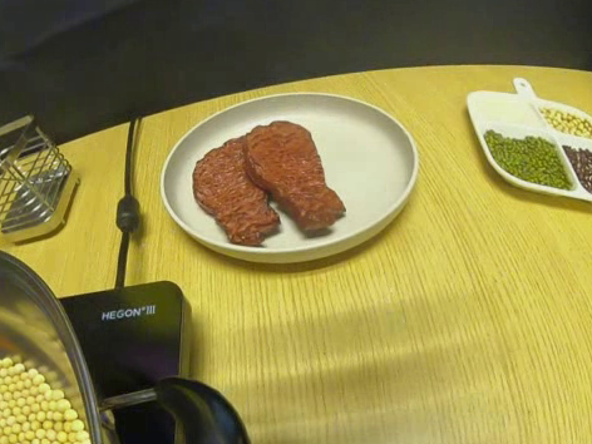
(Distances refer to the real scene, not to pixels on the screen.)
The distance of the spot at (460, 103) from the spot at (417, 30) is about 0.132 m.
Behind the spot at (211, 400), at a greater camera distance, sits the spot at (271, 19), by 0.323 m.
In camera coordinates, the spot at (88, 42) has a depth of 0.393 m.
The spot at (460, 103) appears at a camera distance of 0.404 m.
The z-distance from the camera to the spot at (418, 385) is 0.204 m.
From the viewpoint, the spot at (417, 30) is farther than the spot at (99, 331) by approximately 0.251 m.
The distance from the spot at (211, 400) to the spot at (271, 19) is 0.460 m.
